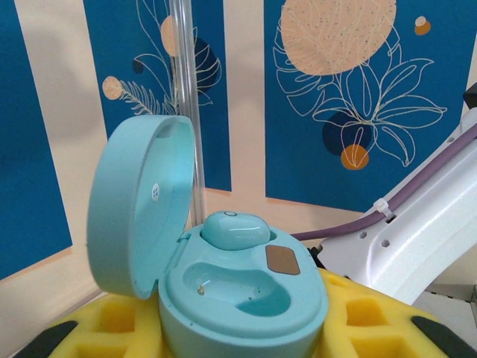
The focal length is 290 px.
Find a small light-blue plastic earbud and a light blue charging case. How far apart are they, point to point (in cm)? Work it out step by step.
Small light-blue plastic earbud: pixel (229, 230), depth ≈ 8.8 cm
Light blue charging case: pixel (242, 294), depth ≈ 7.4 cm
Difference in the image plane ≈ 1.4 cm
Depth difference = 8.8 - 7.4 = 1.4 cm
Distance = sqrt(difference in the image plane^2 + depth difference^2) = sqrt(1.4^2 + 1.4^2) = 2.0 cm
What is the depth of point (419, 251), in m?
0.194
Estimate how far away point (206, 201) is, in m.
0.939
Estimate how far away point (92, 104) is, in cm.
60.8
